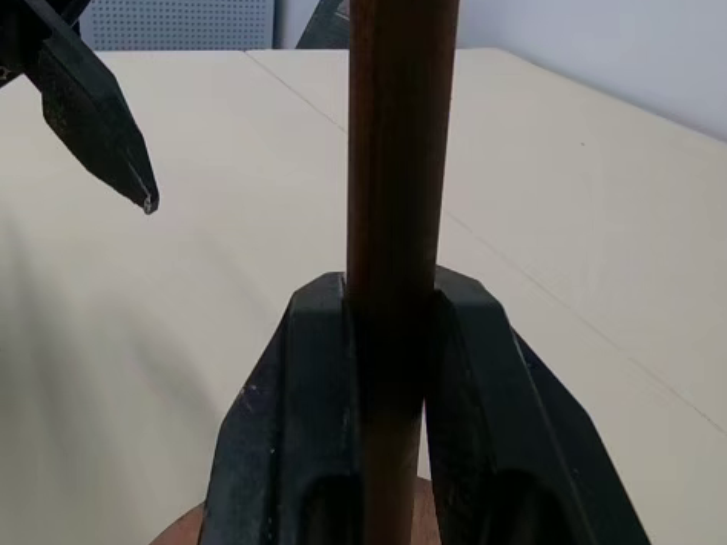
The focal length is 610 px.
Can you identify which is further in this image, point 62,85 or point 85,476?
point 85,476

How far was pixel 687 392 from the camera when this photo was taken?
0.285 metres

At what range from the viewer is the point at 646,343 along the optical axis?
1.027 ft

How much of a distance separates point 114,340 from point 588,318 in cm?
23.3

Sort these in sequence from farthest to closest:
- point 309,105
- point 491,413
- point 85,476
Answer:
point 309,105 > point 85,476 > point 491,413

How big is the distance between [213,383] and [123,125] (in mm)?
123

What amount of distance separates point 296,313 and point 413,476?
0.125 ft

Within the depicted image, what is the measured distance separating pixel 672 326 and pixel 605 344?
49 millimetres

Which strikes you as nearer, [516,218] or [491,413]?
[491,413]

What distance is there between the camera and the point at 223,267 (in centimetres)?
30.6

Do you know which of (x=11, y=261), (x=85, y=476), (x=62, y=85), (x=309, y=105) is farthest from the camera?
(x=309, y=105)

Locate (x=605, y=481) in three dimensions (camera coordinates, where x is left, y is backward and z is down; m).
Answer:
(-0.024, -0.064, 0.021)

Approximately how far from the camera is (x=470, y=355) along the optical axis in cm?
7.2

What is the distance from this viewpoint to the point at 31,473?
0.195 metres

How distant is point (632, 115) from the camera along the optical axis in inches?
25.51

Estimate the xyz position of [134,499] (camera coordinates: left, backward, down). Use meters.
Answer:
(0.074, -0.193, 0.073)

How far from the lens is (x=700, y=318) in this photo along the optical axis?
338 millimetres

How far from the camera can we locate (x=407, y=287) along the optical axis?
80 mm

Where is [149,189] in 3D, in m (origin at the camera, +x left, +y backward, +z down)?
(0.057, -0.156, -0.022)

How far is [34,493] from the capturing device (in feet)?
0.621

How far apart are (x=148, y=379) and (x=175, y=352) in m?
0.018

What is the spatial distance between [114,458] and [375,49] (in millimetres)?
185

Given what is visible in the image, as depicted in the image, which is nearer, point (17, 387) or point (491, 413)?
point (491, 413)
